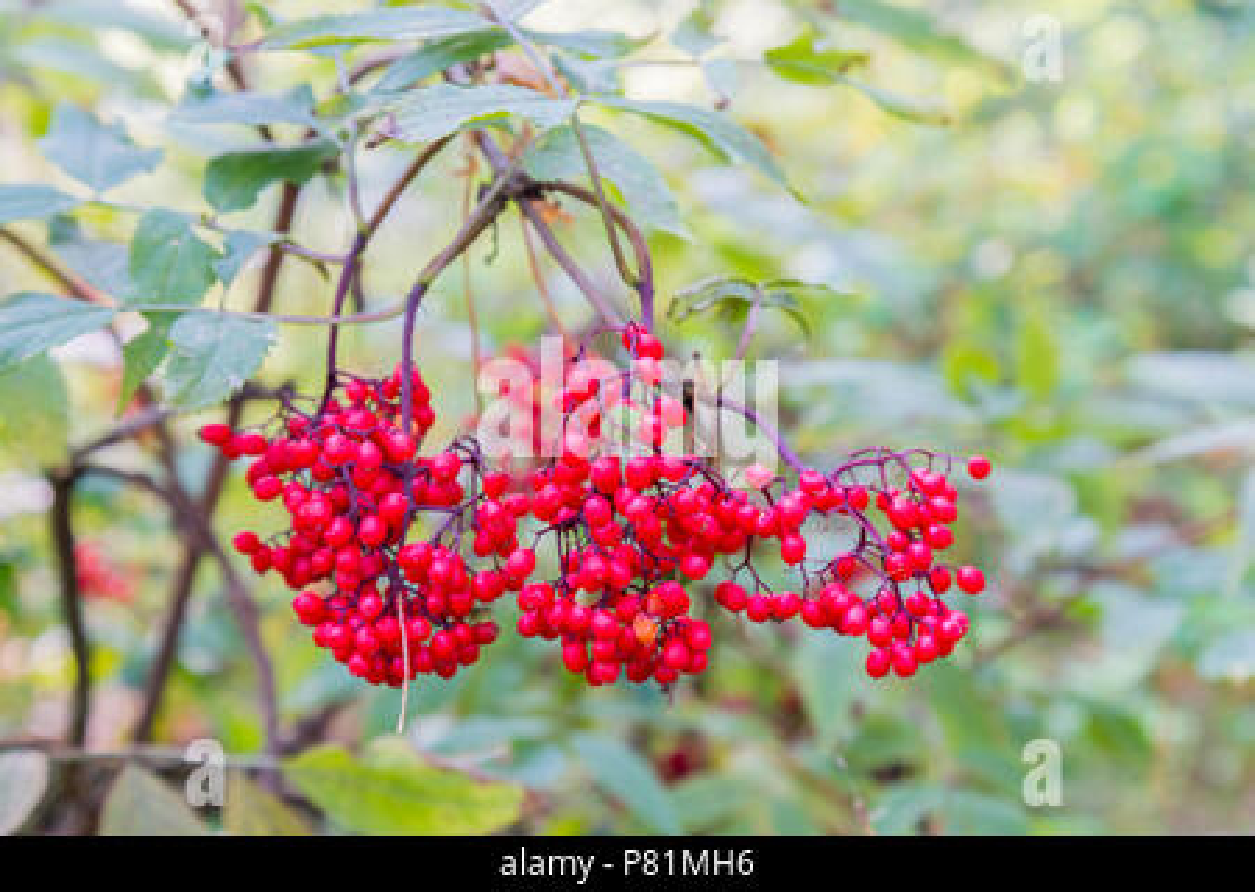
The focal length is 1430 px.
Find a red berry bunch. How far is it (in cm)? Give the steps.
Location: (375, 525)
Opposite edges: (288, 402), (478, 656)
Size in the image = sqrt((478 - 288)**2 + (656 - 402)**2) = 317 px
Physical size ~ 6.3 cm
Depth = focal length * physical size / size in the image = 1430 * 6.3 / 317 = 28.4 cm
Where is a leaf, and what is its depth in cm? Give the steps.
Location: (400, 793)
Opposite edges: (283, 770), (517, 815)
Size in the image = sqrt((517 - 283)**2 + (815 - 770)**2) = 238 px
Physical size ~ 6.1 cm
Depth = focal length * physical size / size in the image = 1430 * 6.1 / 238 = 36.7 cm
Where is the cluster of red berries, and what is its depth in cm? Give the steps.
Location: (592, 536)
Opposite edges: (241, 536), (977, 570)
Size in the image = sqrt((977 - 241)**2 + (570 - 536)**2) = 737 px
Physical size ~ 14.3 cm
Depth = focal length * physical size / size in the image = 1430 * 14.3 / 737 = 27.7 cm
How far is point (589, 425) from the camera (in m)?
0.272
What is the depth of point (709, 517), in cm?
26.8
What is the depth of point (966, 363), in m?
0.470
